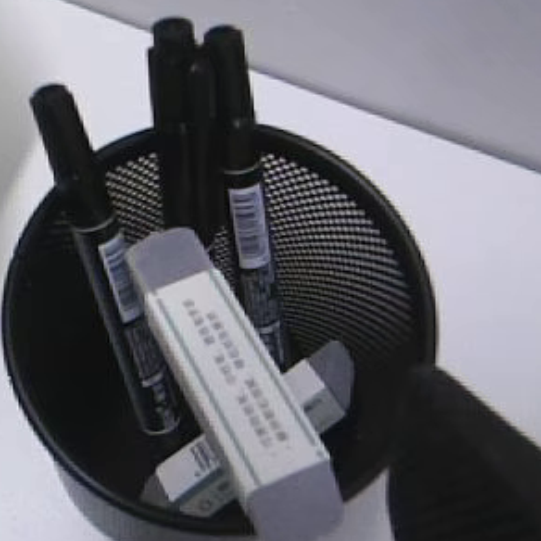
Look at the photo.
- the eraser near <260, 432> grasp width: 17 mm
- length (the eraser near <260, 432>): 65 mm
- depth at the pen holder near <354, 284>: 201 mm
